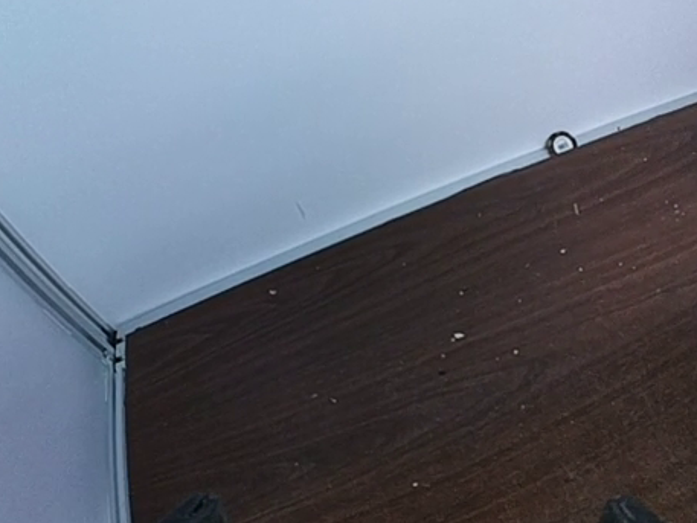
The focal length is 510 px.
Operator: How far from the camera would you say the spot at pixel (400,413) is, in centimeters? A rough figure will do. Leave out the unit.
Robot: 42
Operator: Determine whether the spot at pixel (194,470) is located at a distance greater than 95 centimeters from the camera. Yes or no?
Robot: No.
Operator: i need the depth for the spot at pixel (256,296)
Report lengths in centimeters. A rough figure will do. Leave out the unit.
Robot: 56
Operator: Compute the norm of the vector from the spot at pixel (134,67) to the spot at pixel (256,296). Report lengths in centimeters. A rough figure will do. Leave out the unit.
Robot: 27
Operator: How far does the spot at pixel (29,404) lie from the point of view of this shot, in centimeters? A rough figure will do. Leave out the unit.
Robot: 44
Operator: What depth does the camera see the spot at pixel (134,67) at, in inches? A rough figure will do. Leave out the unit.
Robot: 17
